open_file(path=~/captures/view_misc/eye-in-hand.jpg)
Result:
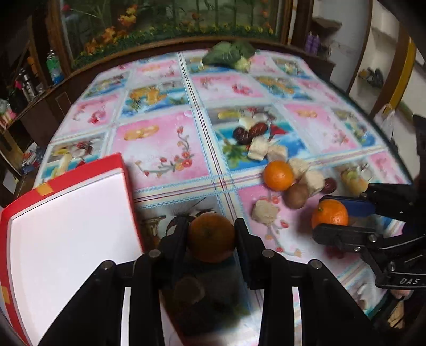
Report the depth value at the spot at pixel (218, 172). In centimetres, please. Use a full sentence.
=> From where the picture was taken, the spot at pixel (218, 172) is about 17.6 cm away.
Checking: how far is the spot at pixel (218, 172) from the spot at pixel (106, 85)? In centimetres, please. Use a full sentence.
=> Taking depth into account, the spot at pixel (218, 172) and the spot at pixel (106, 85) are 42.2 cm apart.
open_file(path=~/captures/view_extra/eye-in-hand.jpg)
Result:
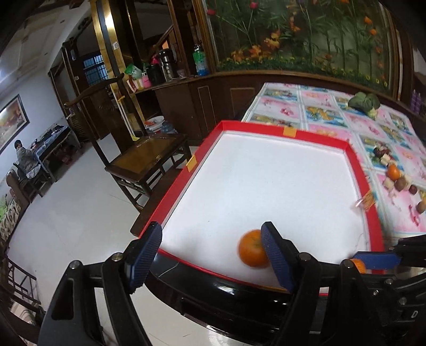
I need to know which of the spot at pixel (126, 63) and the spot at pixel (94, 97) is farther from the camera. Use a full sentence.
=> Of the spot at pixel (126, 63) and the spot at pixel (94, 97), the more remote from the camera is the spot at pixel (126, 63).
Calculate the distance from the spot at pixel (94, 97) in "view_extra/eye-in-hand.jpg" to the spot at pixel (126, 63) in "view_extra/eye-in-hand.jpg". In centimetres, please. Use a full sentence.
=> The Euclidean distance from the spot at pixel (94, 97) in "view_extra/eye-in-hand.jpg" to the spot at pixel (126, 63) in "view_extra/eye-in-hand.jpg" measures 110.5 cm.
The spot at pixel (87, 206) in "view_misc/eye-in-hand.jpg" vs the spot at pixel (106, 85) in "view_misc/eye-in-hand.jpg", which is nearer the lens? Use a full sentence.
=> Comparing the spot at pixel (87, 206) in "view_misc/eye-in-hand.jpg" and the spot at pixel (106, 85) in "view_misc/eye-in-hand.jpg", the smaller distance from the camera belongs to the spot at pixel (87, 206) in "view_misc/eye-in-hand.jpg".
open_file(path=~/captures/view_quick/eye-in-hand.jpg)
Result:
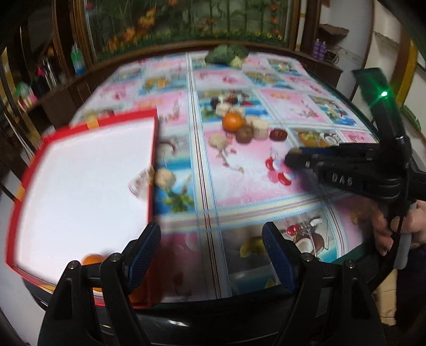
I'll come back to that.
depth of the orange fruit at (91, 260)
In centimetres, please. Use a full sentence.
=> The depth of the orange fruit at (91, 260) is 9.8 cm.
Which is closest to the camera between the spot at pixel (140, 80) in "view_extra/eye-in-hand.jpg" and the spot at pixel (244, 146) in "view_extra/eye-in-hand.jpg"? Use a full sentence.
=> For the spot at pixel (140, 80) in "view_extra/eye-in-hand.jpg" versus the spot at pixel (244, 146) in "view_extra/eye-in-hand.jpg", closer to the camera is the spot at pixel (244, 146) in "view_extra/eye-in-hand.jpg".
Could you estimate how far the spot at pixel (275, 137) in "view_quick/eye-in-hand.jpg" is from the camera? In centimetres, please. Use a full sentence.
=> From where the picture was taken, the spot at pixel (275, 137) in "view_quick/eye-in-hand.jpg" is about 21.9 cm away.
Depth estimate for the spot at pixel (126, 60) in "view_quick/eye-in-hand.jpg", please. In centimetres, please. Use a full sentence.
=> The spot at pixel (126, 60) in "view_quick/eye-in-hand.jpg" sits 91.2 cm from the camera.
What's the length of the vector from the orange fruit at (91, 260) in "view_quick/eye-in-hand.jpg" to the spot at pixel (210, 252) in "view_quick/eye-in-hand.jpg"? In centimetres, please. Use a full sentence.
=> The direct distance between the orange fruit at (91, 260) in "view_quick/eye-in-hand.jpg" and the spot at pixel (210, 252) in "view_quick/eye-in-hand.jpg" works out to 10.7 cm.
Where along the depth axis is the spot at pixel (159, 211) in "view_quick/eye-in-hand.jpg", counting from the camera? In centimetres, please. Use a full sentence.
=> The scene depth at the spot at pixel (159, 211) in "view_quick/eye-in-hand.jpg" is 16.3 cm.
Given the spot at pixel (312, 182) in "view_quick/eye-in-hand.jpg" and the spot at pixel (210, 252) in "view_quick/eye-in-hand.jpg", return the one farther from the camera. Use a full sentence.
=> Of the pair the spot at pixel (312, 182) in "view_quick/eye-in-hand.jpg" and the spot at pixel (210, 252) in "view_quick/eye-in-hand.jpg", the one farther out is the spot at pixel (312, 182) in "view_quick/eye-in-hand.jpg".
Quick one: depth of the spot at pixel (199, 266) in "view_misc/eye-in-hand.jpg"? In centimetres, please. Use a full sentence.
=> The camera is separated from the spot at pixel (199, 266) in "view_misc/eye-in-hand.jpg" by 12.3 cm.
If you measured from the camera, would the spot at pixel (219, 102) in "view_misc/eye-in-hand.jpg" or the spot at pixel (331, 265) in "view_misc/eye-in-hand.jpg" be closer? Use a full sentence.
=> Depth-wise, of the spot at pixel (219, 102) in "view_misc/eye-in-hand.jpg" and the spot at pixel (331, 265) in "view_misc/eye-in-hand.jpg", the nearer is the spot at pixel (331, 265) in "view_misc/eye-in-hand.jpg".
